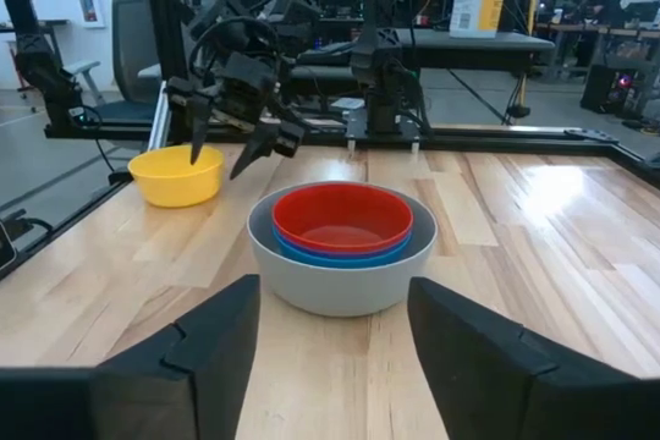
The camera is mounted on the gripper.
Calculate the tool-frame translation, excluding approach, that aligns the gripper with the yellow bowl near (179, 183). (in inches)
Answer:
Go 6.3 inches left and 2.6 inches down.
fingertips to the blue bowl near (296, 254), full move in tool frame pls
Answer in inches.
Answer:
It's 0.7 inches left, 2.8 inches down and 6.8 inches forward.
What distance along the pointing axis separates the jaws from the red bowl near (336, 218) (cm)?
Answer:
Still 26.6 centimetres.
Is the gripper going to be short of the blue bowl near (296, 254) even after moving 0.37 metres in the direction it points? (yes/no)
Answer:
no
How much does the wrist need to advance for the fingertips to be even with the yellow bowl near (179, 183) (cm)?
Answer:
Close to 35.7 centimetres.
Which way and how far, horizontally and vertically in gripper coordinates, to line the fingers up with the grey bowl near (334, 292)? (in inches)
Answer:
In gripper coordinates, pointing the fingers straight at the grey bowl near (334, 292) calls for a shift of 0.4 inches right and 3.6 inches down.
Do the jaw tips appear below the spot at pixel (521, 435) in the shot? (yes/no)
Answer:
No.
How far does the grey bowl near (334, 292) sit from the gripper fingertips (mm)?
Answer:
Something like 176 millimetres.
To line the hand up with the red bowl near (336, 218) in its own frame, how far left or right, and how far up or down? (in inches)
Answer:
The sideways and vertical offset from the gripper's axis to the red bowl near (336, 218) is 0.8 inches right and 3.0 inches down.
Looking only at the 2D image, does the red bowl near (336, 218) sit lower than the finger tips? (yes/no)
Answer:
No.
